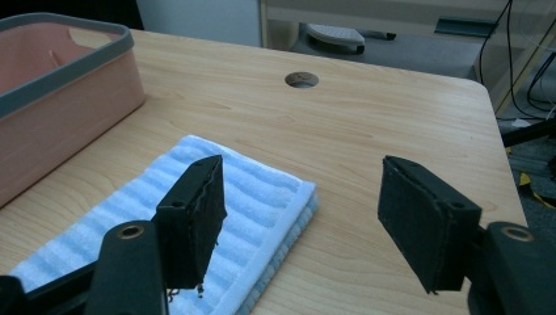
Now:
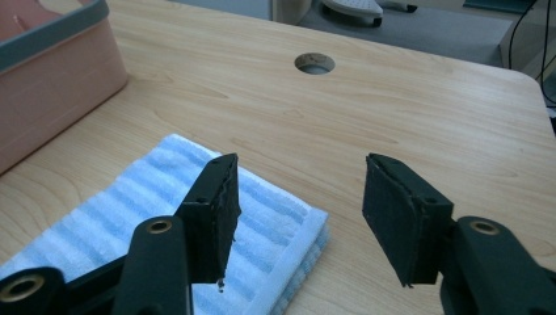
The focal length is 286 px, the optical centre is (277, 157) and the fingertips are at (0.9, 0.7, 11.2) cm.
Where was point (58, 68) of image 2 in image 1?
[95, 87]
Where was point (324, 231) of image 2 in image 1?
[314, 198]
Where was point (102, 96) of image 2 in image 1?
[126, 111]
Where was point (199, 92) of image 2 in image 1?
[206, 105]
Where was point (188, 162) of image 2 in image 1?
[203, 154]
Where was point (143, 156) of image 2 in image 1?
[166, 152]
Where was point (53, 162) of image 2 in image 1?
[89, 162]
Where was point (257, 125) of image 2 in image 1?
[256, 128]
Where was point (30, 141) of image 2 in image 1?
[70, 147]
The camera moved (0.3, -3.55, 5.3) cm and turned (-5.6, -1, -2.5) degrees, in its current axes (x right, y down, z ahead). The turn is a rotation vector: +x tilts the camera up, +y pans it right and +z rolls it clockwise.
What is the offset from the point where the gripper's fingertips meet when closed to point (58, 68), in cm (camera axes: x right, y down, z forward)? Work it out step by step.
Match in image 1: (95, 87)
Lens distortion: small
Without the rotation = (95, 87) rotated by (5.6, 1, 2.5) degrees = (100, 49)
Disparity in x = 100 - 58 = 42 px
Pixels from centre = 100 - 277 = -177 px
Depth = (focal length * move right - pixels from centre * move ahead) / disparity = (286 * 0.3 - (-177) * 5.3) / 42 = (85.8 - (-938.1)) / 42 = 1023.9 / 42 = 24.4 cm
Right of the camera ~ -18.9 cm
Down from the camera ~ -7.6 cm
Offset = (right, down, depth) - fingertips = (-18.9, -7.6, 24.4) - (0.9, 0.7, 11.2) = (-19.8, -8.3, 13.2) cm
Between the fingers? no
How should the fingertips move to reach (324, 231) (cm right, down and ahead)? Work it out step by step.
Match in image 1: (314, 198)
Lens distortion: small
Without the rotation = (314, 198) rotated by (5.6, 1, 2.5) degrees = (318, 172)
Disparity in y = 172 - 231 = -59 px
Pixels from centre = 172 - 157 = 15 px
Depth = (focal length * move down - pixels from centre * move ahead) / disparity = (286 * (-3.55) - 15 * 5.3) / (-59) = (-1015.3 - 79.5) / (-59) = -1094.8 / (-59) = 18.6 cm
Right of the camera = (x - centre x) * depth / focal length = (324 - 277) * 18.6 / 286 = 3.1 cm
Down from the camera = (y - centre y) * depth / focal length = (231 - 157) * 18.6 / 286 = 4.8 cm
Offset = (right, down, depth) - fingertips = (3.1, 4.8, 18.6) - (0.9, 0.7, 11.2) = (2.2, 4.1, 7.4) cm
Between the fingers? no
